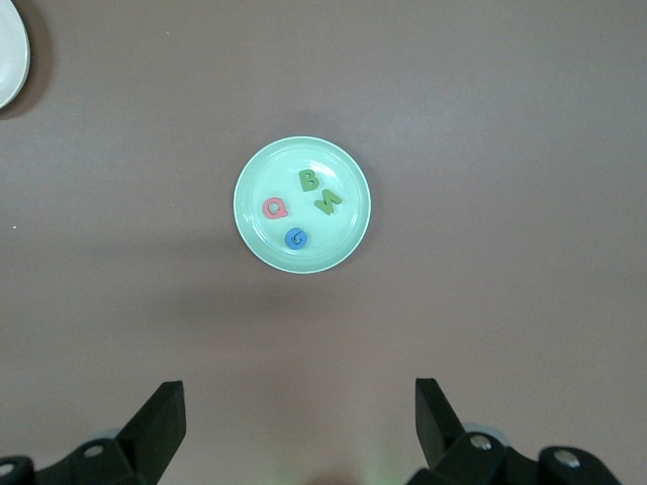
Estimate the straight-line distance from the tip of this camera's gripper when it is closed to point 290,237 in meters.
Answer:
0.434

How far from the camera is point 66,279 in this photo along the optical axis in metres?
0.617

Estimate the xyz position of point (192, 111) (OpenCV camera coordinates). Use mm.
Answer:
(-194, -194, 568)

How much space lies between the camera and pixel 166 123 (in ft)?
1.876

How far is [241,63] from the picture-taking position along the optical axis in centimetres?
55.5

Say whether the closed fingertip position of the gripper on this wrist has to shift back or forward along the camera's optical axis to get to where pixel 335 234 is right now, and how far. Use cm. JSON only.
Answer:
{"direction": "forward", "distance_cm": 42.7}

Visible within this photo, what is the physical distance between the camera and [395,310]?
61.5cm

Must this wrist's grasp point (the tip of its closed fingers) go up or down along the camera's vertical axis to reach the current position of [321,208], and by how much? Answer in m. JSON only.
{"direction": "up", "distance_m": 0.113}

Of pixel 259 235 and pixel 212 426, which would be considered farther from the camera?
pixel 212 426

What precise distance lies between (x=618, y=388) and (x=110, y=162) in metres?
0.877

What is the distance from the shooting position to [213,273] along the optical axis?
0.610m

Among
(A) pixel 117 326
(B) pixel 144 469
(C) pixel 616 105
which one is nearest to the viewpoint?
(B) pixel 144 469

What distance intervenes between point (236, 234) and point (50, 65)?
1.182ft

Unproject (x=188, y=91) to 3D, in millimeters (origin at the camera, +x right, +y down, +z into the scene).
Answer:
(-199, -221, 564)

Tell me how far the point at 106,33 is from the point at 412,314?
612mm

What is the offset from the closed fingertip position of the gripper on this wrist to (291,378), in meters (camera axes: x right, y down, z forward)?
(-0.045, 0.160, 0.475)

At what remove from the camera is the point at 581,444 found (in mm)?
649

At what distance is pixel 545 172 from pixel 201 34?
0.536 m

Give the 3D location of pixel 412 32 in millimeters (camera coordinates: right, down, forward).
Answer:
(122, -296, 544)

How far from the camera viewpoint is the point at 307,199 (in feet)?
1.916

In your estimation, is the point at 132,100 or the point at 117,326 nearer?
the point at 132,100

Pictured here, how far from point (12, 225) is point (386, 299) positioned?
59.5 centimetres

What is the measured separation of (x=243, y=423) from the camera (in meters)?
0.655

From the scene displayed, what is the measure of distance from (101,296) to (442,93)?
23.93 inches

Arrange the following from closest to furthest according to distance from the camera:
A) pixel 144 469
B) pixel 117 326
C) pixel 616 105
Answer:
pixel 144 469 → pixel 616 105 → pixel 117 326

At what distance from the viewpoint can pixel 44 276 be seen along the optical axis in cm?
61.7

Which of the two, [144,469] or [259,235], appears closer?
[144,469]
